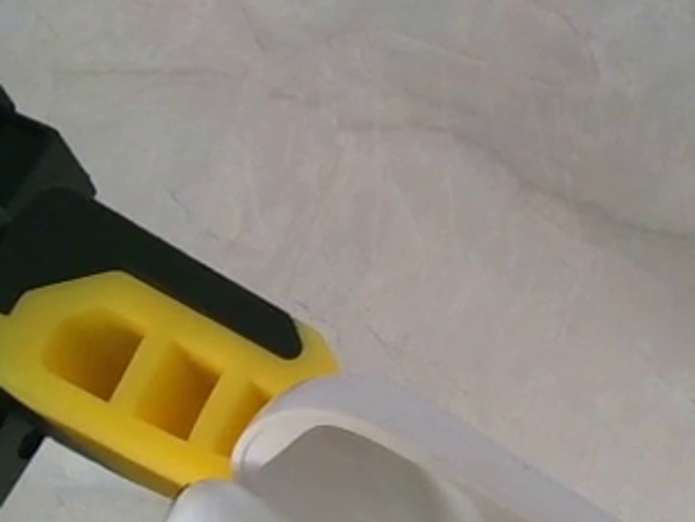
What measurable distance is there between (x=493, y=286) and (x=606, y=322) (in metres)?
0.06

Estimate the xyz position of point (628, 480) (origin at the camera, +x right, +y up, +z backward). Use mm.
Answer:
(118, -92, -358)

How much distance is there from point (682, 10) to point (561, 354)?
19.1 centimetres

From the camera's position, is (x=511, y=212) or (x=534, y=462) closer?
(x=534, y=462)

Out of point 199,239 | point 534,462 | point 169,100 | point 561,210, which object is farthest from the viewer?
point 169,100

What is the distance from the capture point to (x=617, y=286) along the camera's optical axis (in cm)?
39.4

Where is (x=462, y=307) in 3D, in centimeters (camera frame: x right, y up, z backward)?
(5.5, -2.2, -41.7)

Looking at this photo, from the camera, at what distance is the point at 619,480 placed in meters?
0.36

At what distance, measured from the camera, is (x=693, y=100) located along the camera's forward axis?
16.51 inches

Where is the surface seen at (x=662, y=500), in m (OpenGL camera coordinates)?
(0.130, -0.099, -0.350)

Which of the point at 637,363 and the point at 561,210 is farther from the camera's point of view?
the point at 561,210

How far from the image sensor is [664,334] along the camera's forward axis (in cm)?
37.8

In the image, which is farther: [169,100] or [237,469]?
[169,100]

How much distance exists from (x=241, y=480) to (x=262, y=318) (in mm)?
25

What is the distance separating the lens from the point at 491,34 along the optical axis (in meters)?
0.48

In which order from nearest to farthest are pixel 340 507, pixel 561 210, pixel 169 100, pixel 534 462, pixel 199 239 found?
pixel 340 507 → pixel 534 462 → pixel 561 210 → pixel 199 239 → pixel 169 100

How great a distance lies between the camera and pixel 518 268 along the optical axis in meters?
0.41

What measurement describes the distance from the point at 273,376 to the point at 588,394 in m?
0.29

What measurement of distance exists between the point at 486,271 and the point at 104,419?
1.071 feet

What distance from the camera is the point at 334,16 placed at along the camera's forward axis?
1.701 feet

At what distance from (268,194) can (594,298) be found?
184mm

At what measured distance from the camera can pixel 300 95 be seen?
503 millimetres

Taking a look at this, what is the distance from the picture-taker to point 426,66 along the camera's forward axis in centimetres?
48.2
